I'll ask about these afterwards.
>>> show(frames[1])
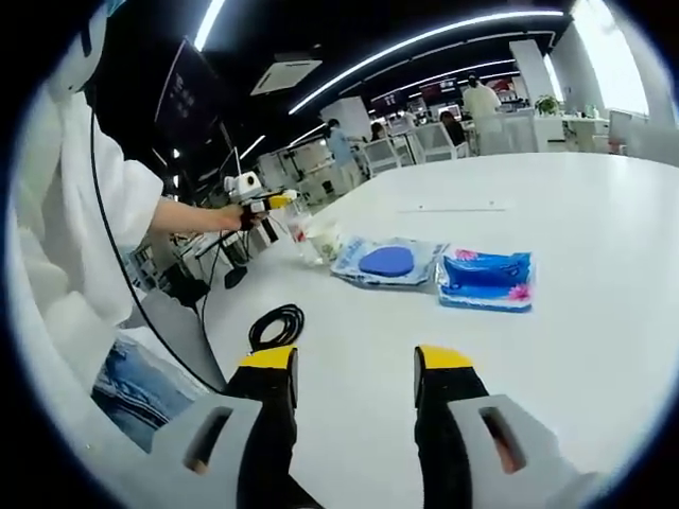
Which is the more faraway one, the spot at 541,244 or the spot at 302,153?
the spot at 302,153
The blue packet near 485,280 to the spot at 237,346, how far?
approx 42.2 centimetres
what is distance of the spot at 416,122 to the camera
Estimated at 327.8 centimetres.
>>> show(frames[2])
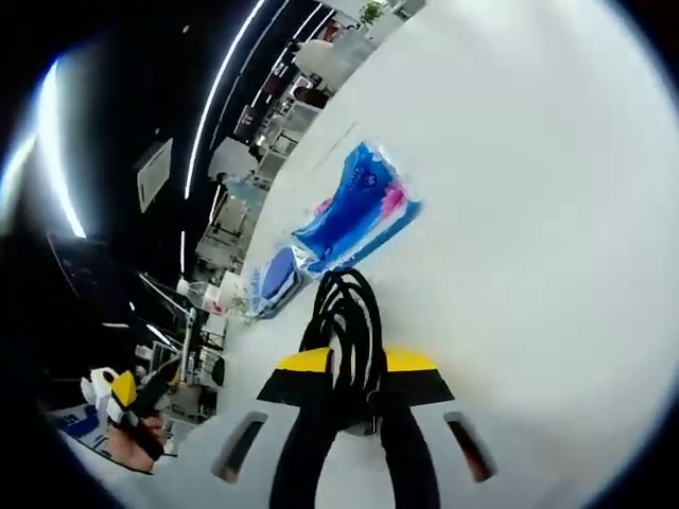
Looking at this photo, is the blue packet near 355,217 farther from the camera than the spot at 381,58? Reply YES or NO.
NO
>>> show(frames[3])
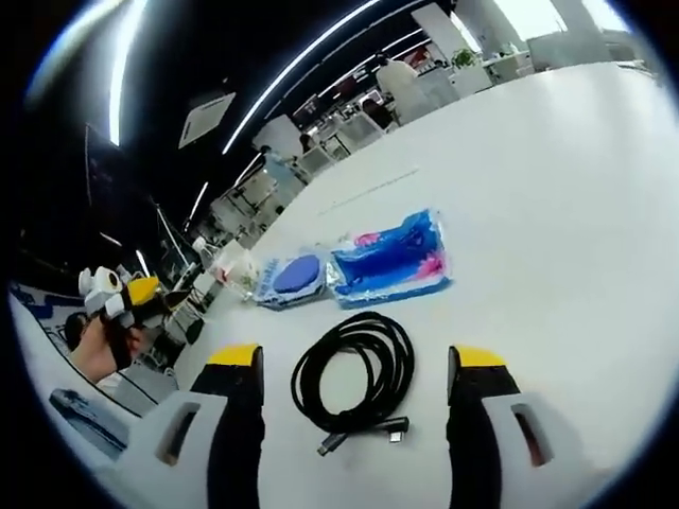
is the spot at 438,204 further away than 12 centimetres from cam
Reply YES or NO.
YES
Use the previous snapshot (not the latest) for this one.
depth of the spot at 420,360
8.8 centimetres.
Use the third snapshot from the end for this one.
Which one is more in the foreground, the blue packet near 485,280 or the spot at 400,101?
The blue packet near 485,280 is closer to the camera.
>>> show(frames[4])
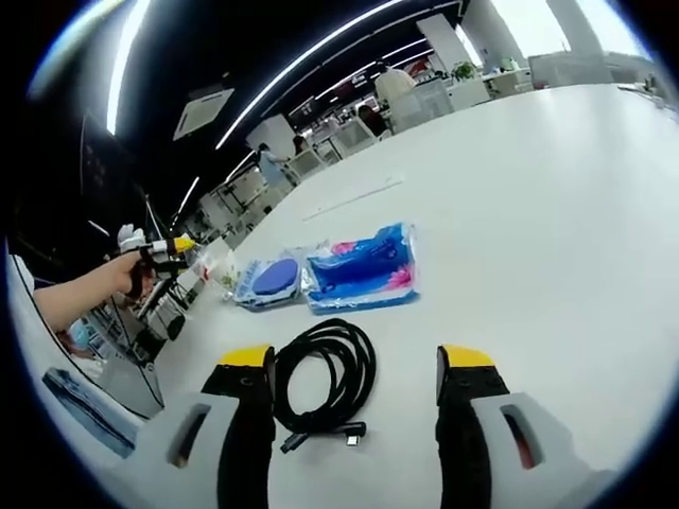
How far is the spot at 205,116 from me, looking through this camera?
It's roughly 259.8 centimetres from the lens.
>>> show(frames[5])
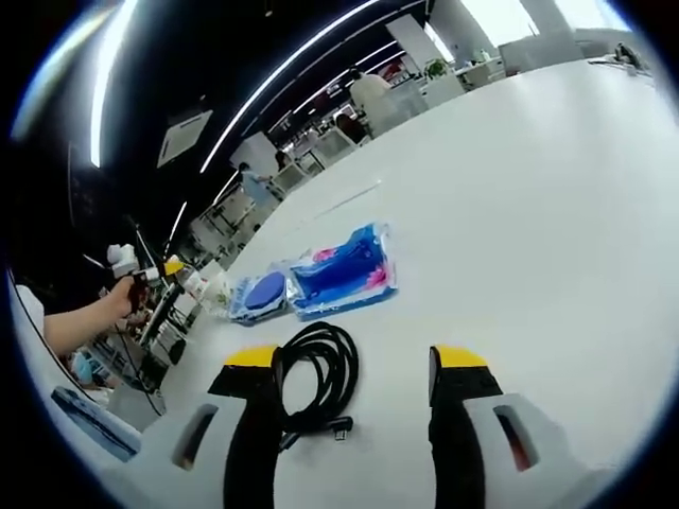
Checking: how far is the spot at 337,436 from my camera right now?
10.7 centimetres or so.
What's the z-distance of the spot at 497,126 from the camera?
That's 29.5 centimetres.
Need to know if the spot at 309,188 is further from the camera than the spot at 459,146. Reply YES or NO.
YES
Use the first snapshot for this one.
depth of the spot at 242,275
Roughly 63.8 centimetres.
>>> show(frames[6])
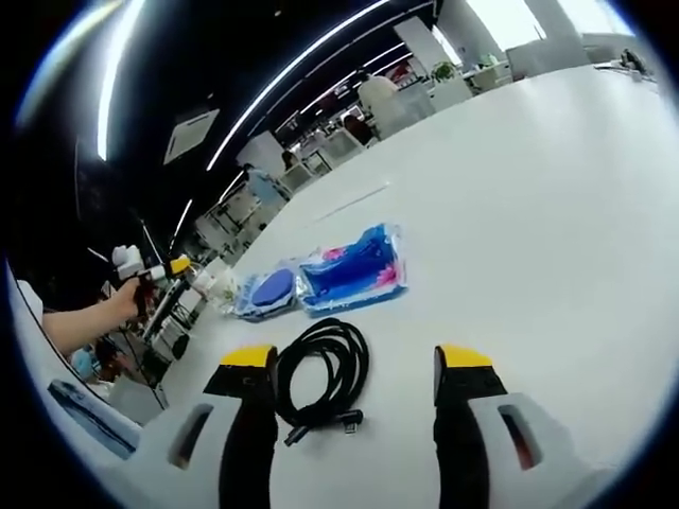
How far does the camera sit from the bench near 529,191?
The depth is 17.3 centimetres.
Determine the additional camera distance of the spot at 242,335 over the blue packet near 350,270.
8.3 centimetres behind.
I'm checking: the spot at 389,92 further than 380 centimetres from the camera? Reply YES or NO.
NO
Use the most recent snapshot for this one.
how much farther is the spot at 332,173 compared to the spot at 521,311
About 91.8 centimetres.
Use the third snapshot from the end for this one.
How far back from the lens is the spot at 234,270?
Maybe 39.9 centimetres.
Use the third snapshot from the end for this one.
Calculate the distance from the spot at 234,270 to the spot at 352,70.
It's about 625.9 centimetres.
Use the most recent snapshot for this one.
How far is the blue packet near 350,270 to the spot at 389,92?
roughly 267.2 centimetres
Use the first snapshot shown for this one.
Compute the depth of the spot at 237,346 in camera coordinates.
Roughly 34.5 centimetres.
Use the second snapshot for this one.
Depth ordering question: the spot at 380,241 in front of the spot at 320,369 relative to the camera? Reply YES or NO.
NO
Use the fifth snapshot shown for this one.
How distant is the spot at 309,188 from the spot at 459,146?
I get 72.9 centimetres.
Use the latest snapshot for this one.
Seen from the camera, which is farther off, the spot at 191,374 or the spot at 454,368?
The spot at 191,374 is further.
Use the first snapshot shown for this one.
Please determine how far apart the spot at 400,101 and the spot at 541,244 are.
Roughly 367.6 centimetres in a straight line.
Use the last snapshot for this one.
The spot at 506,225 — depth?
The camera is 16.9 centimetres from the spot at 506,225.
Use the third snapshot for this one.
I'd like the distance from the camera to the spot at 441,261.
About 18.9 centimetres.
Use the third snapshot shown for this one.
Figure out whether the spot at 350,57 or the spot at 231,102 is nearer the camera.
Pretty sure it's the spot at 231,102.
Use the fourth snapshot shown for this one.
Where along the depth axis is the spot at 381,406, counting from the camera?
12.2 centimetres or so.
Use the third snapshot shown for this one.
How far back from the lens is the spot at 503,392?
Its depth is about 5.1 centimetres.
